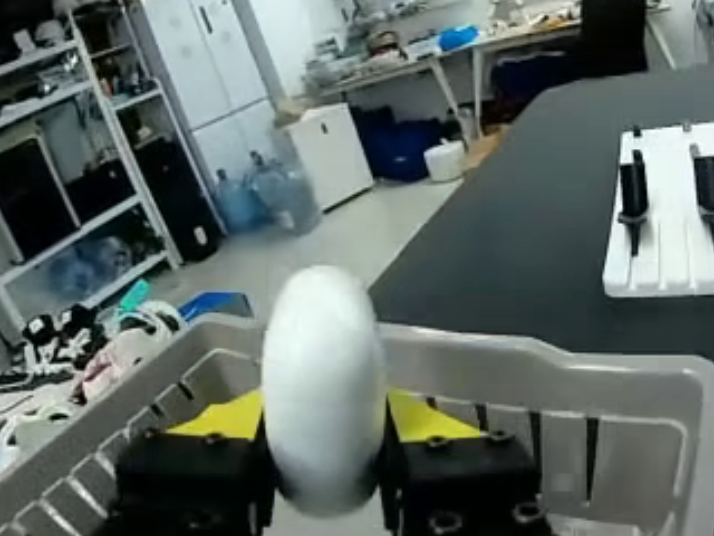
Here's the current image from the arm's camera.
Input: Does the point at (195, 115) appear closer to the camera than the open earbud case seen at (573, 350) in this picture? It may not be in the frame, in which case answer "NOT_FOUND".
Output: NOT_FOUND
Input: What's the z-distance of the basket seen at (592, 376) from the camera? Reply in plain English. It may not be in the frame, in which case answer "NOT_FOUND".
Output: Close to 0.13 m.
